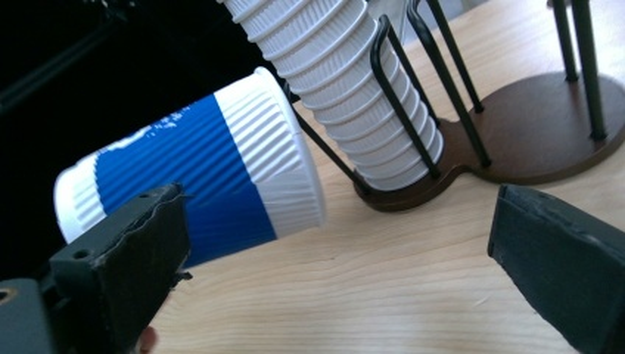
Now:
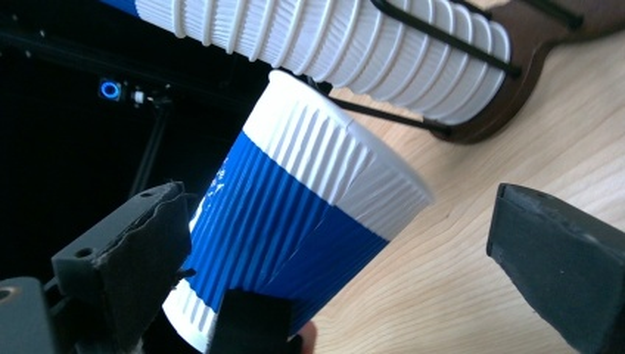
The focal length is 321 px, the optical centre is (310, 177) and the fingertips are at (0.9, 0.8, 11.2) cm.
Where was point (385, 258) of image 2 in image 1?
[262, 271]
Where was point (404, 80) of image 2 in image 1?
[359, 133]
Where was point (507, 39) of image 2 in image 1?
[442, 147]
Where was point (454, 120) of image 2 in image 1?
[376, 185]
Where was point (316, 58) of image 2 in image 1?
[304, 73]
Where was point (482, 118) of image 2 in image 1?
[396, 195]
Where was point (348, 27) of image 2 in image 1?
[343, 67]
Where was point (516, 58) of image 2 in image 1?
[441, 164]
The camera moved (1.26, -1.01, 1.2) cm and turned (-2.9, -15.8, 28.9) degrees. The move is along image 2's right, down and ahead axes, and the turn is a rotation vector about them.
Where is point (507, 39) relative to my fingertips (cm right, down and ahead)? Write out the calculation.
Same point in image 1: (442, 147)
Lens distortion: small, but the parallax is too slight for a reliable depth
Estimated depth ≈ 21.7 cm
Right of the camera ≈ 13.5 cm
Down from the camera ≈ -9.5 cm
Offset = (right, down, depth) - fingertips = (13.5, -9.5, 21.7) - (0.9, 0.8, 11.2) = (12.6, -10.3, 10.5) cm
Would closing now pinch that exact spot? no
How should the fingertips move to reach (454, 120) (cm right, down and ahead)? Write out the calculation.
Same point in image 1: (376, 185)
Lens distortion: small, but the parallax is too slight for a reliable depth
Estimated depth ≈ 24.4 cm
Right of the camera = (x - centre x) · depth / focal length = (454 - 310) · 24.4 / 321 = 10.9 cm
Down from the camera = (y - centre y) · depth / focal length = (120 - 177) · 24.4 / 321 = -4.3 cm
Offset = (right, down, depth) - fingertips = (10.9, -4.3, 24.4) - (0.9, 0.8, 11.2) = (10.0, -5.1, 13.2) cm
Would closing now pinch that exact spot? no
